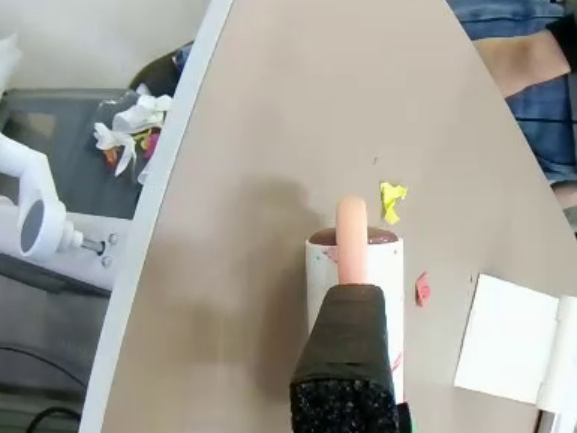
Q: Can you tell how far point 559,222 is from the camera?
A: 27.9 inches.
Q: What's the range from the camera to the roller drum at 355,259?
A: 7.6 inches.
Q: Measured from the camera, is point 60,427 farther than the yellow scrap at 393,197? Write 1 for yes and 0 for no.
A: 1
